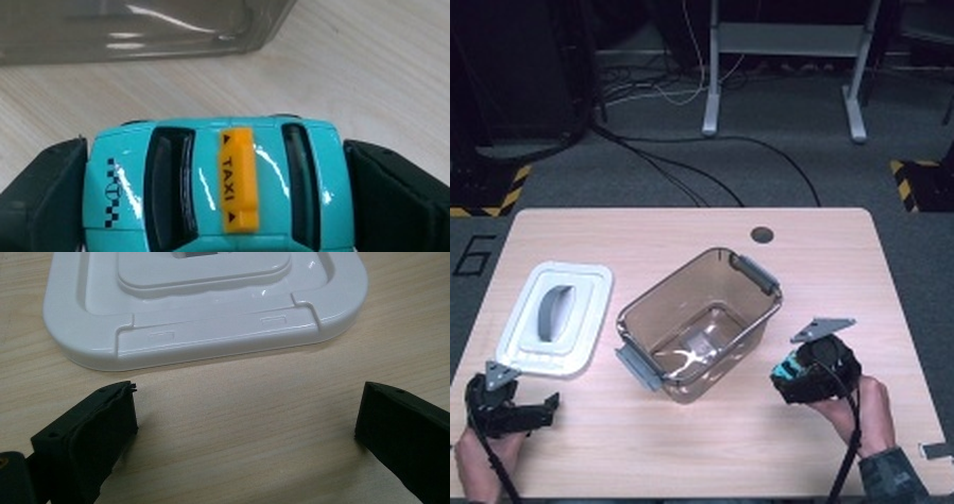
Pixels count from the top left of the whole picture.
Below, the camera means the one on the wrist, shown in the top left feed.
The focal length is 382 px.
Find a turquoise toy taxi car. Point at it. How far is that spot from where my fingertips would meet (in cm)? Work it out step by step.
Where the fingertips would meet: at (211, 160), depth ≈ 11.2 cm
Turquoise toy taxi car: at (217, 195), depth ≈ 7.6 cm
Ahead = object depth − fingertip depth = 7.6 − 11.2 = -3.6 cm
Right of the fingertips ≈ -0.2 cm
Down from the fingertips ≈ 0.5 cm
Total distance = √(ahead² + right² + down²) = √((-3.6)² + (-0.2)² + 0.5²) = 3.6 cm
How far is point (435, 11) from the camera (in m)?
0.229
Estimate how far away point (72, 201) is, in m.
0.080
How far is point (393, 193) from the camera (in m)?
0.073
